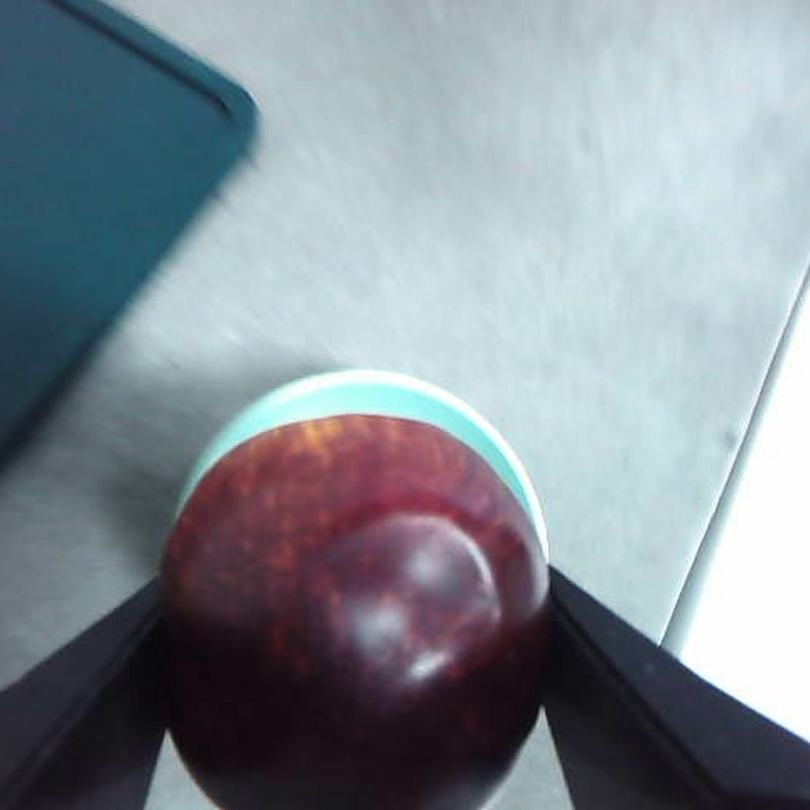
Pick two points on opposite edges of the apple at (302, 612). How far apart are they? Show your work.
Real size: about 5.0 cm
Edges: (164, 612), (547, 612)
Apparent size = 547 - 164 = 383 px
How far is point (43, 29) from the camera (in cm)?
34.6
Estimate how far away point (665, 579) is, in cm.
31.7
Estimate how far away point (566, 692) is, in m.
0.101
